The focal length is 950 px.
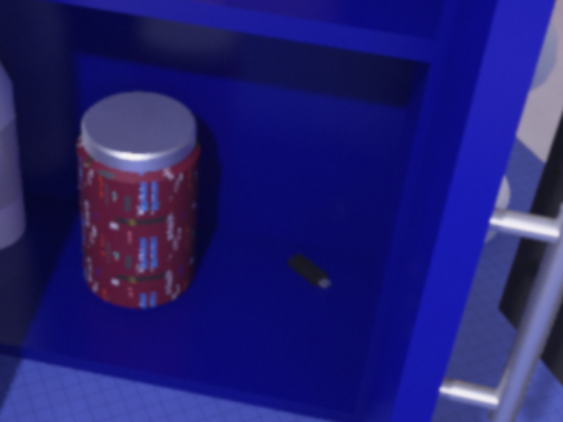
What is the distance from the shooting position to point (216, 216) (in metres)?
0.813

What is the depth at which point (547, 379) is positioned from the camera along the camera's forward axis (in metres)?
0.742

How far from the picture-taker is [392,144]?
73.6 cm

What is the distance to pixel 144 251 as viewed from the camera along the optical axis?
69.6 cm

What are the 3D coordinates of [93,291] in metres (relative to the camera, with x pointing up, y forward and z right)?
(-0.063, 0.741, -0.146)

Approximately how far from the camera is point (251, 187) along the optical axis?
2.580 feet

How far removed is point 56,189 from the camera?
0.825 metres

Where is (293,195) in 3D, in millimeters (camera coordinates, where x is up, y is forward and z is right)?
(13, 784, 10)

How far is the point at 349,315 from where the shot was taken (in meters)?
0.755

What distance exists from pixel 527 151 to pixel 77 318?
1.618 feet

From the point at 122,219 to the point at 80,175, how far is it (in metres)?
0.045

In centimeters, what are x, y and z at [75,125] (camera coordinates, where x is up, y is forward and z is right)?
(7.0, 77.6, -16.8)

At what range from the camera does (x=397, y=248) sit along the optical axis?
0.579 m

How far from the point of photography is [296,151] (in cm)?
75.5
